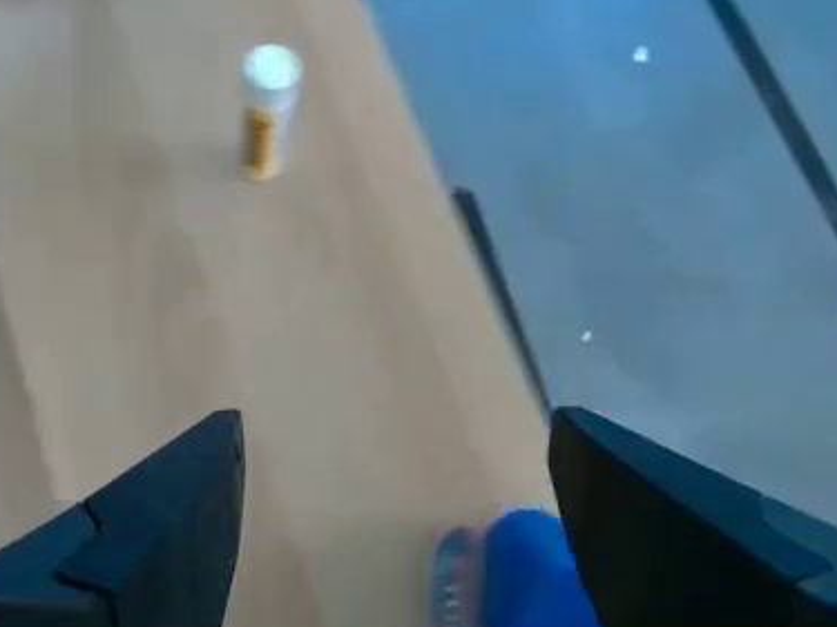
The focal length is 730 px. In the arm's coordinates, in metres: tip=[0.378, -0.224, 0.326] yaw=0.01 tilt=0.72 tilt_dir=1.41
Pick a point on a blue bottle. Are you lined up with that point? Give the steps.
Blue bottle: pixel (545, 608)
Where the gripper would land if lowered straight down: (294, 523)
Offset right in the image ≈ 0.061 m
Offset up in the image ≈ -0.027 m
Image right, in the arm's axes = (cos(yaw), sin(yaw)) = (cos(0.01), sin(0.01)) = (1.000, 0.010)
Image up, in the arm's axes = (-sin(yaw), cos(yaw)) = (-0.010, 1.000)
Move = offset right * image right + offset up * image up = 0.061 * (1.000, 0.010) + (-0.027) * (-0.010, 1.000) = (0.061, -0.026) m
Target = tip + move = (0.378, -0.224) + (0.061, -0.026) = (0.439, -0.250) m
Length of the move = sqrt(0.061^2 + (-0.026)^2) = 0.066 m
Lined up (within 0.02 m)? 0.066 >= 0.02, so no
